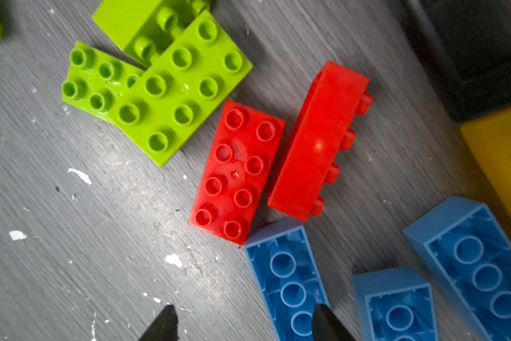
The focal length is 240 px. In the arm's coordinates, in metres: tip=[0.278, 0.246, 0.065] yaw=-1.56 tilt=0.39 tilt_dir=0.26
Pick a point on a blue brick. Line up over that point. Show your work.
Blue brick: pixel (285, 285)
Going straight down, the gripper lands at: (251, 279)
Gap right in the image ~ 0.017 m
Gap up in the image ~ -0.001 m
Image right, in the arm's axes = (cos(yaw), sin(yaw)) = (cos(-1.56), sin(-1.56)) = (0.011, -1.000)
Image up, in the arm's axes = (-sin(yaw), cos(yaw)) = (1.000, 0.011)
Move = gap right * image right + gap up * image up = 0.017 * (0.011, -1.000) + (-0.001) * (1.000, 0.011) = (-0.001, -0.017) m
Target = tip + move = (0.278, 0.246) + (-0.001, -0.017) = (0.277, 0.229) m
Length of the move = sqrt((-0.001)**2 + (-0.017)**2) = 0.017 m
Lined up already (within 0.02 m)? 0.017 < 0.02, so yes
